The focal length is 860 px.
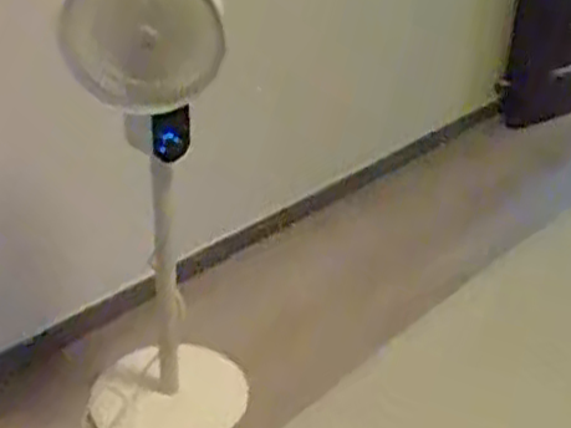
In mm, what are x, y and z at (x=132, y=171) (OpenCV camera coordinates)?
(-265, -75, 1506)

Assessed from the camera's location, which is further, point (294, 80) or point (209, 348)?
point (209, 348)

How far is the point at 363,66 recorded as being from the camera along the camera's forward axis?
1.03 metres

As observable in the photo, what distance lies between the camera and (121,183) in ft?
5.03

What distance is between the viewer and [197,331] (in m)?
1.85

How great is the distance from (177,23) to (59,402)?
84.2 cm

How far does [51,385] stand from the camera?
173.8 centimetres

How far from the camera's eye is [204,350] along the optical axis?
1.80m

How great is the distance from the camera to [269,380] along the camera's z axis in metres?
1.85

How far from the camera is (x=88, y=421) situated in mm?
1703

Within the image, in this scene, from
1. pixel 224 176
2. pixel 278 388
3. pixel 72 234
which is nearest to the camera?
pixel 224 176

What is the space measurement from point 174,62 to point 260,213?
30.9 cm

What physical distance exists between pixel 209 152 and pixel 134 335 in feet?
1.56

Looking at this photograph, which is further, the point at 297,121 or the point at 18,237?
the point at 18,237

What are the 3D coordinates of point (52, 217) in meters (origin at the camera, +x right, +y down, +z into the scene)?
(-0.431, 0.005, 1.621)

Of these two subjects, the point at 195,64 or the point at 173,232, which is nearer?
the point at 195,64

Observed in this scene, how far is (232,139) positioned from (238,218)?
180 millimetres

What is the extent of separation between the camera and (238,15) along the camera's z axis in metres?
1.17

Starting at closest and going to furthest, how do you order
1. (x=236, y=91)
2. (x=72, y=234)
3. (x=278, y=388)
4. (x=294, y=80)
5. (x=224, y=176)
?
(x=294, y=80), (x=236, y=91), (x=224, y=176), (x=72, y=234), (x=278, y=388)

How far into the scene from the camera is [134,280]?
1.69 m

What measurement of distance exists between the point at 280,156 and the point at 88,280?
21.75 inches

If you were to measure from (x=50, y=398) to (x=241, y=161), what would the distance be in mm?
677

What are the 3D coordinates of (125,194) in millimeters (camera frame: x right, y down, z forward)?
(-285, -35, 1546)
